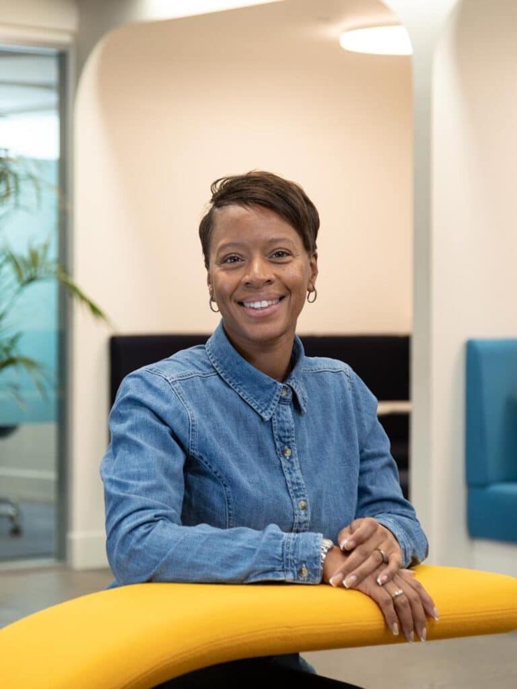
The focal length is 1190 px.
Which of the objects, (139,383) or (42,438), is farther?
(42,438)

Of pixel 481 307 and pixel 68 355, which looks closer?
pixel 481 307

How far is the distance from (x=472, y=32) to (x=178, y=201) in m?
2.16

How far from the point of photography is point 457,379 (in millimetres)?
5195

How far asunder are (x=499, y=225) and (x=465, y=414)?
0.89 meters

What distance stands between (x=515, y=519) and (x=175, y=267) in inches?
102

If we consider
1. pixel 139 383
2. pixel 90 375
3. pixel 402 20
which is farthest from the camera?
pixel 90 375

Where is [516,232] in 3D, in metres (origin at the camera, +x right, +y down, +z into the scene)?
(1.19, -0.52, 5.49)

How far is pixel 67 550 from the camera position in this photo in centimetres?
641

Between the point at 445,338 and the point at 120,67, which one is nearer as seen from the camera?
the point at 445,338

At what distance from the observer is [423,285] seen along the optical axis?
16.6 ft

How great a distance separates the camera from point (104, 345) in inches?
251

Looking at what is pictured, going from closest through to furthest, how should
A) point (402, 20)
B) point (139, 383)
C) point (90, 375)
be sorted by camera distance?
1. point (139, 383)
2. point (402, 20)
3. point (90, 375)

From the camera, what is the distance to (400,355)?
7195 mm

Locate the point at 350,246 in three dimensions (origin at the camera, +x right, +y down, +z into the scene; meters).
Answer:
(0.57, -0.60, 7.31)

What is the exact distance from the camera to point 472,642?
4.76 m

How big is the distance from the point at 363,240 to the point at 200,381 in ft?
18.5

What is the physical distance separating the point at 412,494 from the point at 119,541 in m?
3.61

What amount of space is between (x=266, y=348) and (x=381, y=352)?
5.28 metres

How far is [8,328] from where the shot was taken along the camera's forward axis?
20.7ft

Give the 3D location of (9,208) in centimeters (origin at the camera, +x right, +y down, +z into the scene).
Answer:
(-131, -71, 623)

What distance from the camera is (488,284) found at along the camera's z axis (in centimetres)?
534

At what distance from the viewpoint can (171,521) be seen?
1.69m
